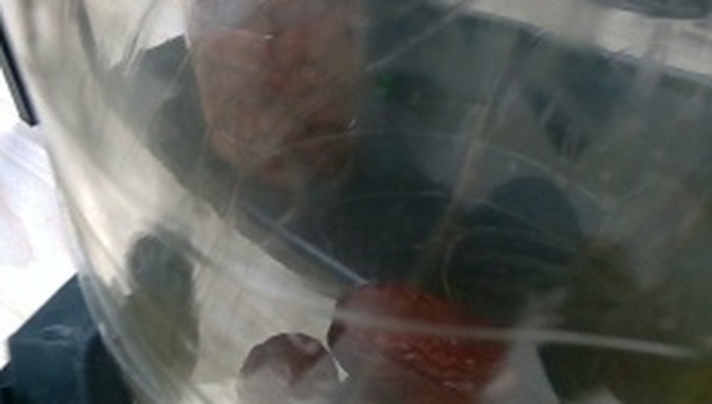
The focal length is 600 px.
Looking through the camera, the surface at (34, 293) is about 186 millimeters away.
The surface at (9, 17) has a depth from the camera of 237 millimeters.
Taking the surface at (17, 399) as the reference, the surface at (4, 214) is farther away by 149 millimeters.
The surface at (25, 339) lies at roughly 65 millimeters from the camera.
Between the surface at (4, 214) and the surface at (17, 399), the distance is 176 millimeters.
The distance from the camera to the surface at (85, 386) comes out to 66 millimeters.
